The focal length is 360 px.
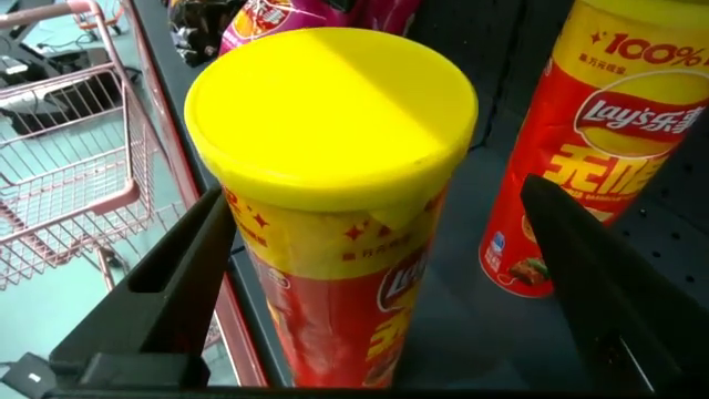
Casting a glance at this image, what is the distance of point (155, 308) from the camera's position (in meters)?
0.076

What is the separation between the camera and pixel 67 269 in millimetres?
1455

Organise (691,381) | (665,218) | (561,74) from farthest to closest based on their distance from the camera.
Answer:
(665,218) > (561,74) > (691,381)

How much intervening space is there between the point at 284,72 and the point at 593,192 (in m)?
0.183

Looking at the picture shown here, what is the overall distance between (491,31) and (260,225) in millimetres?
335

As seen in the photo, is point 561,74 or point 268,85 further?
point 561,74

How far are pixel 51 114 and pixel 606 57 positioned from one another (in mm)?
2489

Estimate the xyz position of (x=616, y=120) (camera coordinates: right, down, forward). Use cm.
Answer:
(11.9, -3.6, 16.3)

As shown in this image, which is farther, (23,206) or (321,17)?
(23,206)

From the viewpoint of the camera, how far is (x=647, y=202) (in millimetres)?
273

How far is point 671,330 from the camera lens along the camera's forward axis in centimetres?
6.8

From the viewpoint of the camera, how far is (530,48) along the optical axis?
0.308m

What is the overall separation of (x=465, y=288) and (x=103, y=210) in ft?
2.180

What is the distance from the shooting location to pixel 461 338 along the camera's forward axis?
0.842ft

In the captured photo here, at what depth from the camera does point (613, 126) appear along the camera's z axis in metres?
0.166

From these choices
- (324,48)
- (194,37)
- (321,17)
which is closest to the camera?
(324,48)

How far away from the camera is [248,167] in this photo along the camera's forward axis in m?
0.069

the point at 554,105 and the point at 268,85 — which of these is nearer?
the point at 268,85

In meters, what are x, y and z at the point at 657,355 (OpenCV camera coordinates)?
(0.056, 0.029, 0.066)

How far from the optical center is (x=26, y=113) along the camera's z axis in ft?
6.297

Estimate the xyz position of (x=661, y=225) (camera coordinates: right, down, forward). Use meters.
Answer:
(0.232, 0.019, 0.270)

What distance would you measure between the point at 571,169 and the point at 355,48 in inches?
5.93
